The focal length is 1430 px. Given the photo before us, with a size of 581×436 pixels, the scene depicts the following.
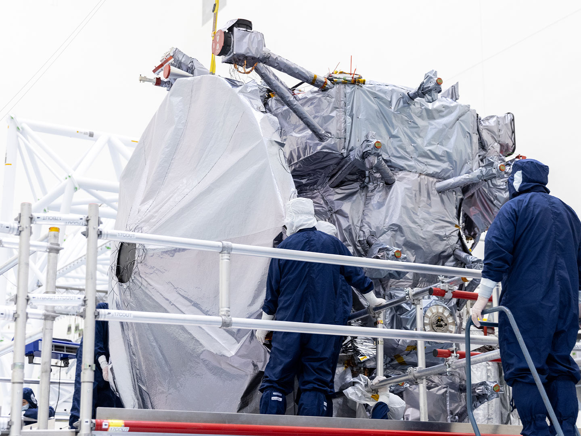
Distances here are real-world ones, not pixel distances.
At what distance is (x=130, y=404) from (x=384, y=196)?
3414mm

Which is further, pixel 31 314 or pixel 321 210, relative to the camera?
pixel 321 210

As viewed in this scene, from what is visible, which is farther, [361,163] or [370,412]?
[361,163]

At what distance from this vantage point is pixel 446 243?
45.6ft

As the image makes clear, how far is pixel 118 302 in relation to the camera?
1280cm

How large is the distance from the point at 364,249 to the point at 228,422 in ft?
17.2

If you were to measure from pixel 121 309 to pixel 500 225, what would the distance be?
195 inches

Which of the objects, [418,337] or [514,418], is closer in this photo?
[418,337]

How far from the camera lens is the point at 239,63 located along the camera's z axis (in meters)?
12.0

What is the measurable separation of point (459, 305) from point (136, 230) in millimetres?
3421

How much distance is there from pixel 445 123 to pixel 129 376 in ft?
15.1

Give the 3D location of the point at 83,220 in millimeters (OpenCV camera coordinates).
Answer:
(-1128, 12, 7828)

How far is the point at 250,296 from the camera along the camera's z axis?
36.9ft

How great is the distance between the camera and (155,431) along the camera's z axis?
7.51 metres

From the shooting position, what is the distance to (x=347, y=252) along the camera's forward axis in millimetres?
11243

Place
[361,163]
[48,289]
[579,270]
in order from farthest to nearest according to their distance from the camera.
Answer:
[361,163] > [579,270] > [48,289]

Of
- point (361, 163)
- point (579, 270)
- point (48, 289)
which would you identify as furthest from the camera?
point (361, 163)

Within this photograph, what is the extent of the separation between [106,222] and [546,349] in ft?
88.5

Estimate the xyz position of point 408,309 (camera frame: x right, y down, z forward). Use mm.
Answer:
(1084, 842, 13159)

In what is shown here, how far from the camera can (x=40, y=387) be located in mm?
7296

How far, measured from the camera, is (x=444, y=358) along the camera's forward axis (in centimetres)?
1298

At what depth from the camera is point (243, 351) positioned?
11058 mm

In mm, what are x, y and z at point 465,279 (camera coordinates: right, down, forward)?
(1552, 546, 12663)
